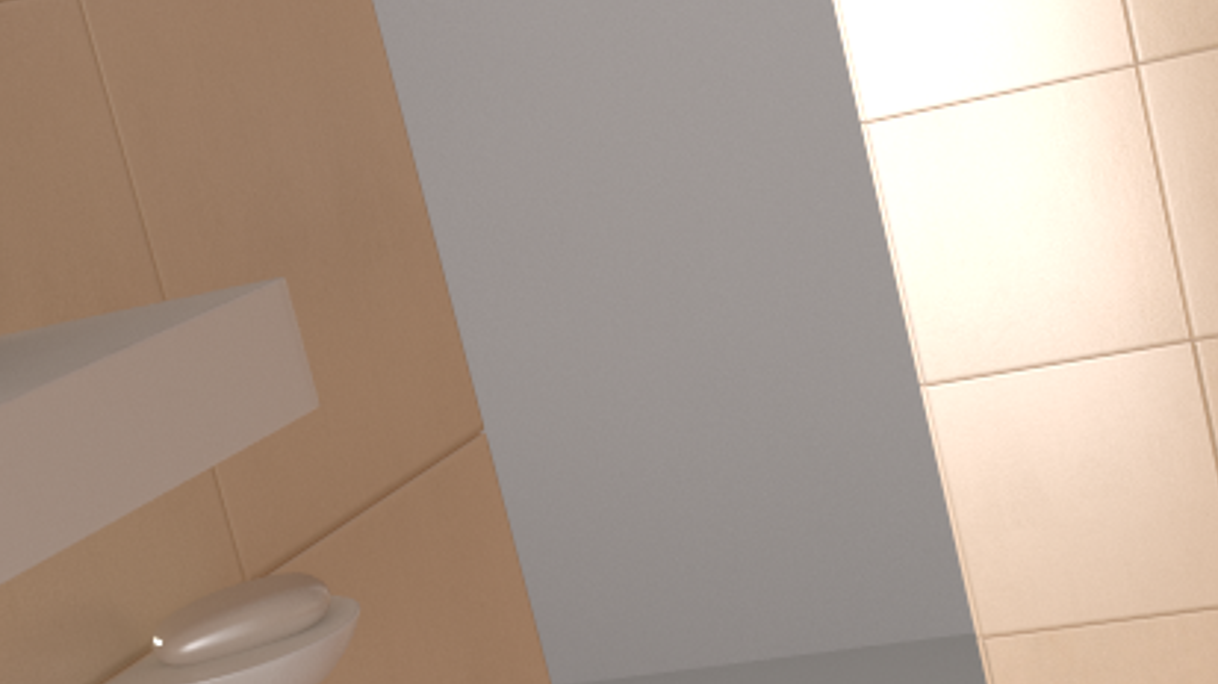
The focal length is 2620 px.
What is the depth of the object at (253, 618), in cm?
105.9
